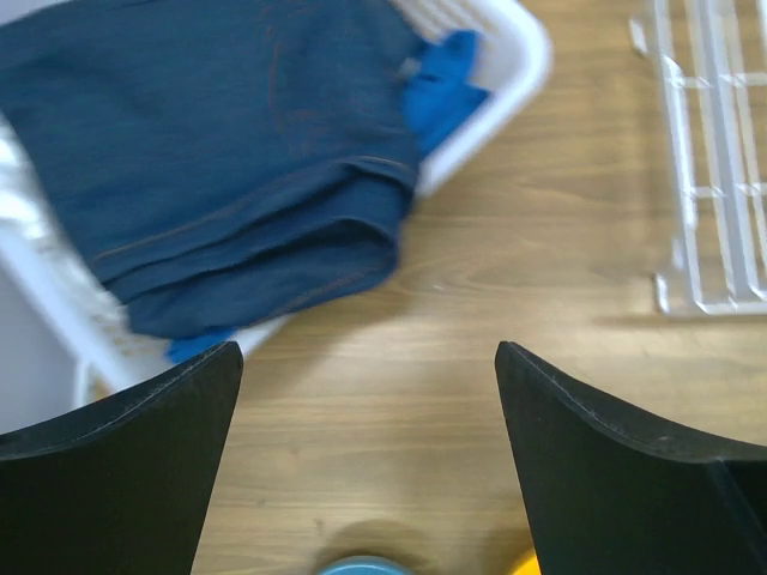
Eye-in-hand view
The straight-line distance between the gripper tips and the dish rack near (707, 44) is 43.6 cm.
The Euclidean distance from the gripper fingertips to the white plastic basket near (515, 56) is 24.7 cm.
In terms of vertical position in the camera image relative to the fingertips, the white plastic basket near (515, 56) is further up.
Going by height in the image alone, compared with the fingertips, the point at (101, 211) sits higher.
